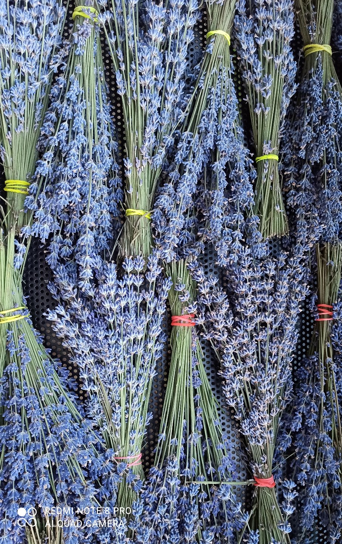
Operator: What is the length of the dried lavender bundle at (116, 356) at its widest or tallest, whichever is longer, in centimeters?
Robot: 30.0
